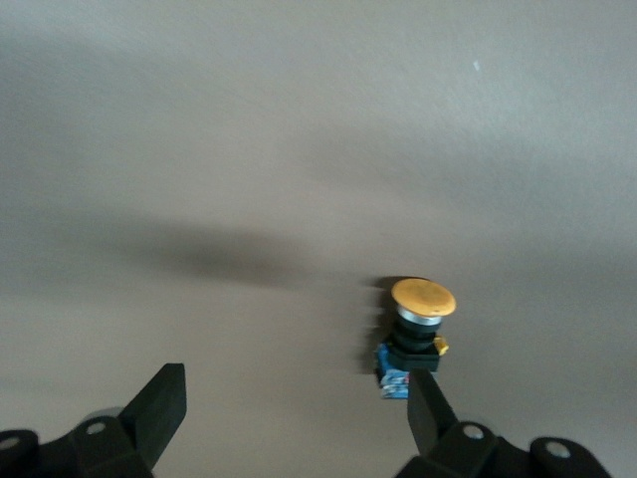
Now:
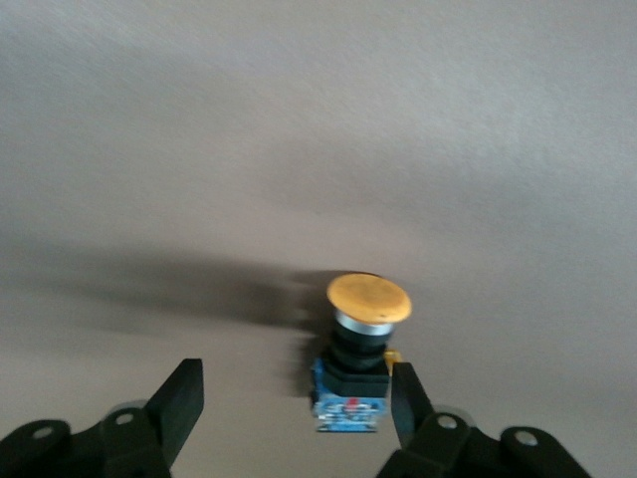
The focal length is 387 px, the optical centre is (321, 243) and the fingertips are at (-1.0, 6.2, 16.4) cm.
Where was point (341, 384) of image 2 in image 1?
[402, 362]
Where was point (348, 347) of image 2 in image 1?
[408, 333]
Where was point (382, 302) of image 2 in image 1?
[434, 300]
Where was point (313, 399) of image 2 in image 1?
[378, 375]
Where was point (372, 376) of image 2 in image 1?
[426, 356]
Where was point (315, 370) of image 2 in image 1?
[379, 353]
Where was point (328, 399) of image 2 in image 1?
[392, 374]
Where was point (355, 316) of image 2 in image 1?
[414, 310]
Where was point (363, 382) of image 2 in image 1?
[420, 360]
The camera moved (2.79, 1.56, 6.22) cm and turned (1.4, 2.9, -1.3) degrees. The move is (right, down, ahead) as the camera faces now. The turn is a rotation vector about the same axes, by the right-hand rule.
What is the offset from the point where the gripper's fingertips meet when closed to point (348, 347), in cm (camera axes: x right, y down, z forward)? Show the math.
Match in image 1: (408, 333)
Lens distortion: small
With the camera's turn undone = (408, 333) rotated by (-1.4, -2.9, 1.3) degrees = (386, 344)
Shift in x = 386 − 348 = 38 px
Pixels from centre = 386 − 321 = 65 px
Depth = (focal length × move right − pixels from centre × move ahead) / shift = (387 × 2.79 − 65 × 6.22) / 38 = (1079.73 − 404.3) / 38 = 675.43 / 38 = 17.8 cm
Right of the camera = (x − centre x) × depth / focal length = (348 − 321) × 17.8 / 387 = 1.2 cm
Down from the camera = (y − centre y) × depth / focal length = (347 − 243) × 17.8 / 387 = 4.8 cm
Offset = (right, down, depth) − fingertips = (1.2, 4.8, 17.8) − (-1.0, 6.2, 16.4) = (2.2, -1.4, 1.4) cm
If I closed now, would that point be between the fingertips? no
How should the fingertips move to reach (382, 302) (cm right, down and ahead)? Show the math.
Match in image 1: (434, 300)
Lens distortion: small
With the camera's turn undone = (434, 300) rotated by (-1.4, -2.9, 1.3) degrees = (412, 311)
Shift in x = 412 − 382 = 30 px
Pixels from centre = 412 − 321 = 91 px
Depth = (focal length × move right − pixels from centre × move ahead) / shift = (387 × 2.79 − 91 × 6.22) / 30 = (1079.73 − 566.02) / 30 = 513.71 / 30 = 17.1 cm
Right of the camera = (x − centre x) × depth / focal length = (382 − 321) × 17.1 / 387 = 2.7 cm
Down from the camera = (y − centre y) × depth / focal length = (302 − 243) × 17.1 / 387 = 2.6 cm
Offset = (right, down, depth) − fingertips = (2.7, 2.6, 17.1) − (-1.0, 6.2, 16.4) = (3.7, -3.6, 0.7) cm
If I closed now, would that point be between the fingertips? no
